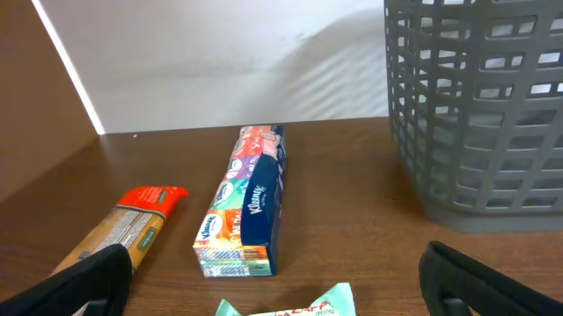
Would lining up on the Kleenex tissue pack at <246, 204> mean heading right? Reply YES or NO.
NO
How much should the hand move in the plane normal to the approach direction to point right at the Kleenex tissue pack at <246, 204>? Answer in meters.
The sideways and vertical offset from the gripper's axis to the Kleenex tissue pack at <246, 204> is 0.037 m left and 0.105 m down.
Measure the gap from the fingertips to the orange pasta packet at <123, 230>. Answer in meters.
The fingertips are 0.298 m from the orange pasta packet at <123, 230>.
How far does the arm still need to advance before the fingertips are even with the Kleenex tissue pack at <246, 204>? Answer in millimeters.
181 mm or so.
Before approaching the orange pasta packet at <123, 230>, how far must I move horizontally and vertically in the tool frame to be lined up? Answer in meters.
The sideways and vertical offset from the gripper's axis to the orange pasta packet at <123, 230> is 0.182 m left and 0.146 m down.
